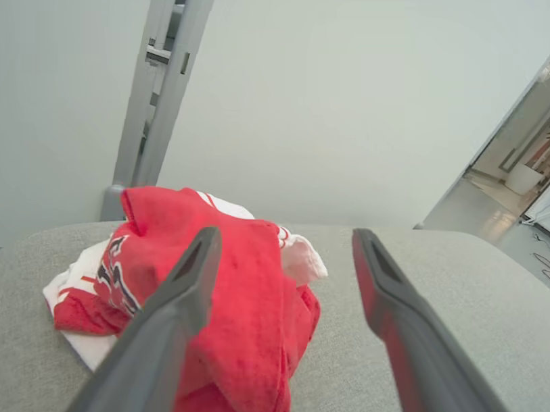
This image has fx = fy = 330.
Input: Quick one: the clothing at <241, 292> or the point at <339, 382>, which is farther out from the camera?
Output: The point at <339, 382> is farther.
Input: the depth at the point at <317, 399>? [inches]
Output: I'd estimate 10.5 inches.
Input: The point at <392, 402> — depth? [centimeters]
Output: Estimated at 29.1 centimeters.
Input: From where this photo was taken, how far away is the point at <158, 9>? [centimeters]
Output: 49.0 centimeters from the camera.
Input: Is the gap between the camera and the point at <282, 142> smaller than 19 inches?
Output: no
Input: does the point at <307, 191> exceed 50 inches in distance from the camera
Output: no
